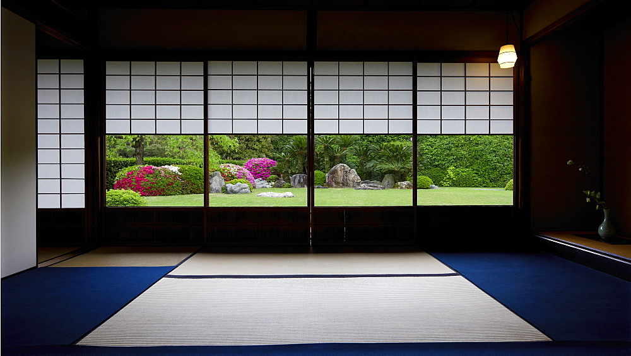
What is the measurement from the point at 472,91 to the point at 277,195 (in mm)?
8289

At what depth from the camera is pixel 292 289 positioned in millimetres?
2883

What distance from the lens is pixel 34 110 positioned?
3453 millimetres

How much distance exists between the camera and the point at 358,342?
1.98 meters

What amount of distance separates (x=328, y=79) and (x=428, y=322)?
329cm

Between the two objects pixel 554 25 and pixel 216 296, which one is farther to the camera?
pixel 554 25

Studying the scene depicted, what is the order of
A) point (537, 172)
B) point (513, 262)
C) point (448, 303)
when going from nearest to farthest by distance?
point (448, 303) < point (513, 262) < point (537, 172)

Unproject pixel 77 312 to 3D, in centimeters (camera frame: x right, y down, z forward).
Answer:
(-163, 92, 243)

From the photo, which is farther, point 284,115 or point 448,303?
point 284,115

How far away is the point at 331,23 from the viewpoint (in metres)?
4.51

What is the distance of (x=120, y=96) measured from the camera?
458cm

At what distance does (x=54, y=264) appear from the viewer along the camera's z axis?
365cm

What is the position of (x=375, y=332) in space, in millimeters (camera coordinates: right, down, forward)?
(358, 916, 2107)

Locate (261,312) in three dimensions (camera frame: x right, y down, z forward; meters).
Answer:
(-0.37, 0.91, 2.42)

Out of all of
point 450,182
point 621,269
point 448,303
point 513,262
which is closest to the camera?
point 448,303

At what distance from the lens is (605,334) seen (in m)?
2.10

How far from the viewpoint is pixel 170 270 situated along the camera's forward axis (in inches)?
136

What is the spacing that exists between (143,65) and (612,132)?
233 inches

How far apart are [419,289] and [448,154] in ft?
35.4

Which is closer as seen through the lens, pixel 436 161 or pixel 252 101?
pixel 252 101

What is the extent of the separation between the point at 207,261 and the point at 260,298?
137 cm

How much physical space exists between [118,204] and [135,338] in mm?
9087

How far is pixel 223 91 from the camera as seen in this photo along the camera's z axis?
4.64 m
